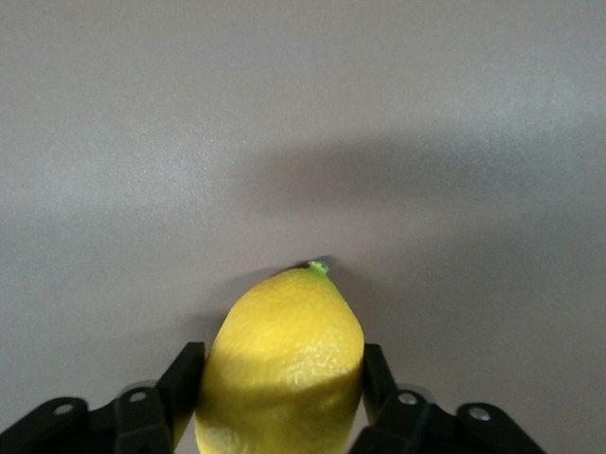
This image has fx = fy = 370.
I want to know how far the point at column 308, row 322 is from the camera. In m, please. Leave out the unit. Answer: 0.132
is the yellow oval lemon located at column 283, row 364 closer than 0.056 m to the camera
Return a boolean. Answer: false
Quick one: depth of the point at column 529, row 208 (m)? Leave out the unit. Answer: 0.174
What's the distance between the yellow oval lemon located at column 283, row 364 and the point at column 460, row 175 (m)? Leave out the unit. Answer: 0.117
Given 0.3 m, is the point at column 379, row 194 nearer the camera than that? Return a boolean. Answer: true
